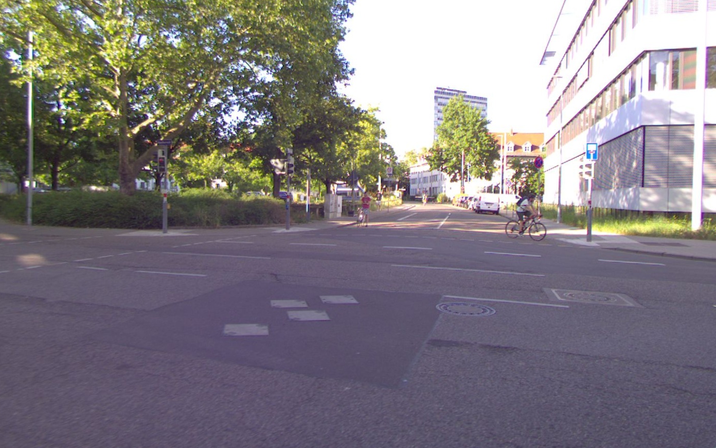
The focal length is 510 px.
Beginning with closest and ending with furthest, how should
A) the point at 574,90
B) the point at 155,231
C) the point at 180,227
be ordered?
1. the point at 155,231
2. the point at 180,227
3. the point at 574,90

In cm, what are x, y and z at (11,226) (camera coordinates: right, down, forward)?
(-1437, 10, 2011)

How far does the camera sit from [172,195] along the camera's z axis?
2217cm

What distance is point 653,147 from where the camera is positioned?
2733 centimetres

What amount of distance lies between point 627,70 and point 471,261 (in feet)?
85.7

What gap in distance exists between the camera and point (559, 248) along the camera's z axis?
15.8 metres

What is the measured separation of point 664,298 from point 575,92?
48.1 m

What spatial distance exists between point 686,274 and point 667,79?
20940mm

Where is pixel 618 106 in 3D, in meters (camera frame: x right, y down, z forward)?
(16.85, -7.41, 34.43)

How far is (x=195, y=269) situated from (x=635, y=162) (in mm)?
27519

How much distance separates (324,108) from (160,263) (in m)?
19.3

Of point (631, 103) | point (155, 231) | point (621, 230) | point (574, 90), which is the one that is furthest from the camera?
point (574, 90)

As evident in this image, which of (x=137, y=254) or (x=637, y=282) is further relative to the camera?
(x=137, y=254)

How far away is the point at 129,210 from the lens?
2022 cm

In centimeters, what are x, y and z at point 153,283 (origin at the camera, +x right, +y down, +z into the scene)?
(-326, 91, 791)

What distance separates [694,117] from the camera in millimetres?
26721

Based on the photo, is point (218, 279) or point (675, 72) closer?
point (218, 279)

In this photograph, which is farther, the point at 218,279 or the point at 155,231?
the point at 155,231

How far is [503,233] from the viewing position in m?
22.2

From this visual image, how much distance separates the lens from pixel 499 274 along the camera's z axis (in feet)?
33.0

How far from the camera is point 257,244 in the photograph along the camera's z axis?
1470cm

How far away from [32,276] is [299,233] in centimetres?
1185

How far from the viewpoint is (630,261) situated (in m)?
13.2
